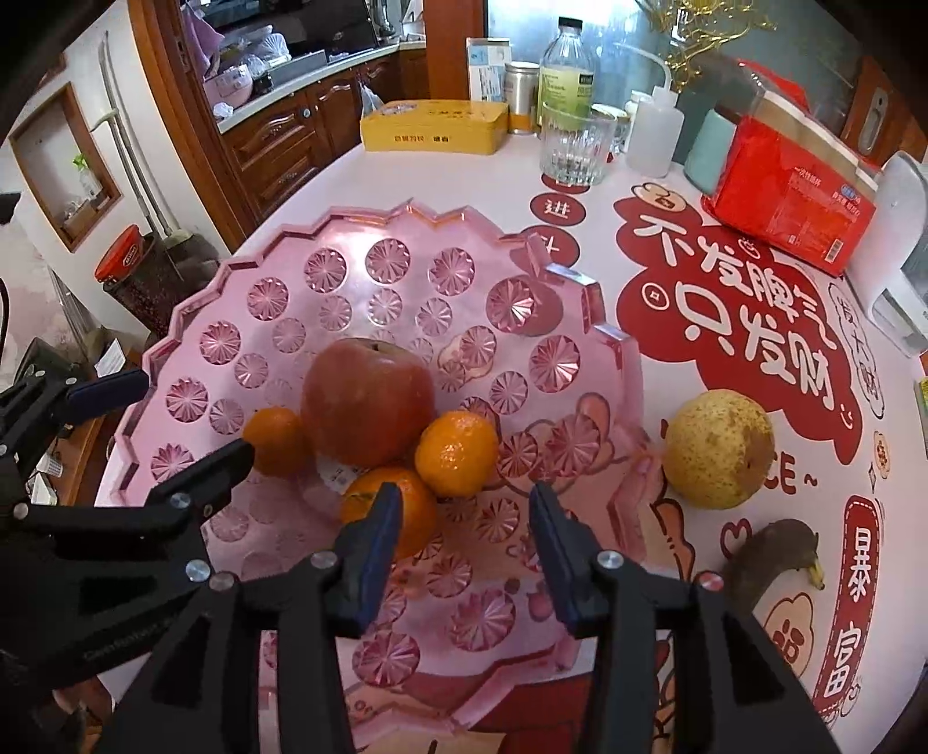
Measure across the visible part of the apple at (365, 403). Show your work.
Actual size ≈ 6.4 cm
Edges: (302, 389), (433, 418)
Apparent size = √((433 - 302)² + (418 - 389)²) = 134 px
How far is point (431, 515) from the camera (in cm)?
15.3
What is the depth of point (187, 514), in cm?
7.9
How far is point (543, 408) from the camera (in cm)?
17.2
